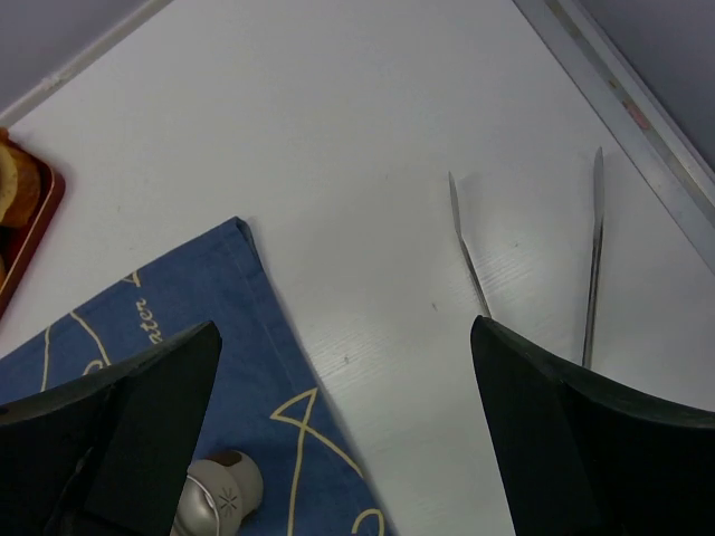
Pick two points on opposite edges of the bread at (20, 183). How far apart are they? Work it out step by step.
Actual span ≈ 8.7 cm
Endpoints: (20, 151), (20, 227)
Span in the image = 227 − 151 = 76 px
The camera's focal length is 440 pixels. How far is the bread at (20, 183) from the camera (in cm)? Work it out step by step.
Depth = focal length × actual span ÷ span in the image = 440 × 8.7 ÷ 76 = 50.4 cm
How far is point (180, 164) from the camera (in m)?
0.47
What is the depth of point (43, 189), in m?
0.51
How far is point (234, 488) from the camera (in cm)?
35.0
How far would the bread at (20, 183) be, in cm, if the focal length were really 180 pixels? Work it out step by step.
Depth = focal length × actual span ÷ span in the image = 180 × 8.7 ÷ 76 = 20.6 cm
